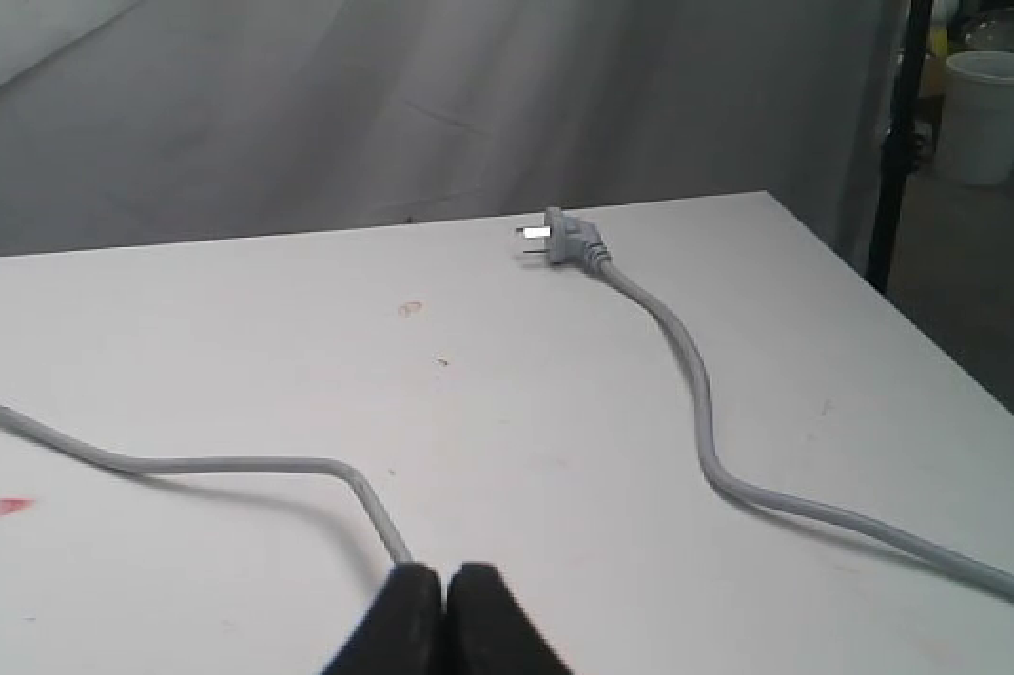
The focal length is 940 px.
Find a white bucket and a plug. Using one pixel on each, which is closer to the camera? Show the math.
White bucket: at (992, 84), depth ≈ 242.5 cm
Plug: at (573, 238), depth ≈ 59.7 cm
Comparison: 59.7 < 242.5
Closer: plug
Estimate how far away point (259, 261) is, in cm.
63.4
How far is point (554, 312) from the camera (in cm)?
55.8
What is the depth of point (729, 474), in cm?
41.9
